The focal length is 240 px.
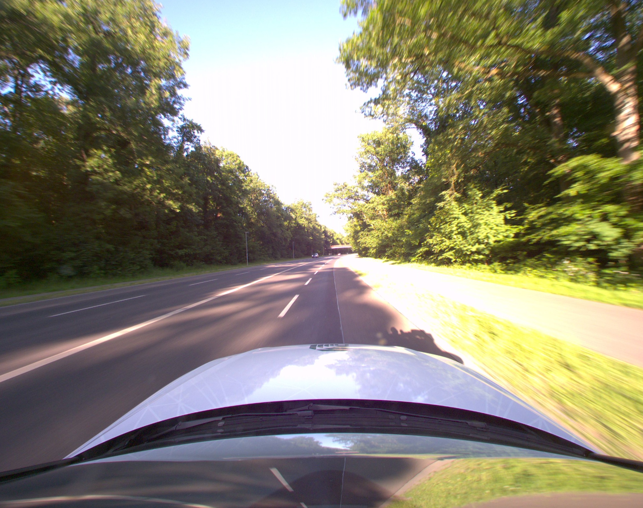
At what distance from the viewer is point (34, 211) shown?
1214 centimetres

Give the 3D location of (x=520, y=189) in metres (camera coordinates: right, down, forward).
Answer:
(13.19, -4.25, 16.29)

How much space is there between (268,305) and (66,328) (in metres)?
4.34

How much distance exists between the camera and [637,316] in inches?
192

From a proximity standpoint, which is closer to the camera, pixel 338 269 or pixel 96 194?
pixel 96 194

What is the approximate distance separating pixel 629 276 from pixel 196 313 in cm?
1235

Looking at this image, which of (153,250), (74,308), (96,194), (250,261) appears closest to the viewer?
(74,308)

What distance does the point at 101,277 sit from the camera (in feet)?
55.1

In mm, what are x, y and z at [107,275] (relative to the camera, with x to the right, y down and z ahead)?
(-15592, 1656, 17199)

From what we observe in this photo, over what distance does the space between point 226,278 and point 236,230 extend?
80.6 ft

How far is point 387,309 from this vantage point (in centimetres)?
655

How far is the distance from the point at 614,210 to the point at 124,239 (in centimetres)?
2839

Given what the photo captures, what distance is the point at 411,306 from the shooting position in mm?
6815

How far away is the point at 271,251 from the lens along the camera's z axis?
5728 cm

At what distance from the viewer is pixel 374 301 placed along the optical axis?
309 inches

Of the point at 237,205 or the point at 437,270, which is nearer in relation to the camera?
the point at 437,270

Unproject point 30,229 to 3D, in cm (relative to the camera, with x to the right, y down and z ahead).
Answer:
(-1731, -136, 1411)

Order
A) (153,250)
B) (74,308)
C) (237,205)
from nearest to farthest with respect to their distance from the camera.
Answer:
(74,308) → (153,250) → (237,205)

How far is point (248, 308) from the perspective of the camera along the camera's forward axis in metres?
6.84

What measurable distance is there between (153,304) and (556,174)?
42.8ft

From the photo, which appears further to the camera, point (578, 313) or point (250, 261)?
point (250, 261)

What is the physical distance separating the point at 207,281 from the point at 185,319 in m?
8.80

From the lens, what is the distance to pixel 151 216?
20.6m
